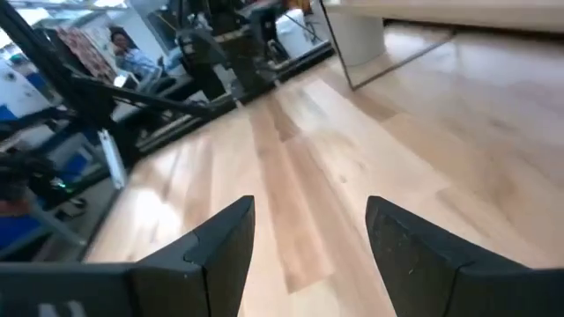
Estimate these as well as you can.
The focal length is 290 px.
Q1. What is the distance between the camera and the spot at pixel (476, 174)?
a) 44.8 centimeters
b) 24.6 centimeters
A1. b) 24.6 centimeters

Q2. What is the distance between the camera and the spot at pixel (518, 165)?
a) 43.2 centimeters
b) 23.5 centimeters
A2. b) 23.5 centimeters

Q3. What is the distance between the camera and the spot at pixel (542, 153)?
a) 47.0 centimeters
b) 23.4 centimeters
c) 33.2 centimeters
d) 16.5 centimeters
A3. b) 23.4 centimeters

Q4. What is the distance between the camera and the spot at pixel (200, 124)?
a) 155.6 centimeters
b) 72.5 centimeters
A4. b) 72.5 centimeters

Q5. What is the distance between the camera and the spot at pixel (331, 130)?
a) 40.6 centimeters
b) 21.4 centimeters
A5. a) 40.6 centimeters

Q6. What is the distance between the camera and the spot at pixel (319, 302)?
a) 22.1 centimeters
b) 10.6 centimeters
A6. a) 22.1 centimeters

